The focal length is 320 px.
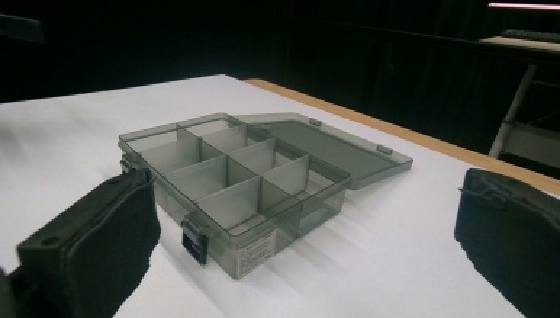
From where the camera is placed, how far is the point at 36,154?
0.354 m

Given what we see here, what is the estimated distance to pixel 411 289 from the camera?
0.225m

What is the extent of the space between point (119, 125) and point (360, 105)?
1379 mm

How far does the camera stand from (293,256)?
0.244 m

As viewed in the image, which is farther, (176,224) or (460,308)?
(176,224)

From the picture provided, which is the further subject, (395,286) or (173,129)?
(173,129)

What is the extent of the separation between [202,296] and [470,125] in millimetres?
2017

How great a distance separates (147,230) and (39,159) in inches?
13.89

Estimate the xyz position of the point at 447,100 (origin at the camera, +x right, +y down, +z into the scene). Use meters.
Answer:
(0.987, -0.342, 1.862)

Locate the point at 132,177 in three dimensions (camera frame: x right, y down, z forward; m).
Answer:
(-0.038, 0.005, 0.081)

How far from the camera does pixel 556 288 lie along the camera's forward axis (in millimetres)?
58

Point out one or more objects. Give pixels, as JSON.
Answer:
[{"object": "box", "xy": [231, 177]}]

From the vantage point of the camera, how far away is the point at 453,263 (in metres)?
0.252

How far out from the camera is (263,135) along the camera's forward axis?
13.85 inches

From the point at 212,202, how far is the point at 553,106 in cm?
184.9

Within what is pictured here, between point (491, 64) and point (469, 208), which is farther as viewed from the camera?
point (491, 64)

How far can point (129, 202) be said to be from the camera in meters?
0.074

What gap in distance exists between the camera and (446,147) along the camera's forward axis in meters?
0.479
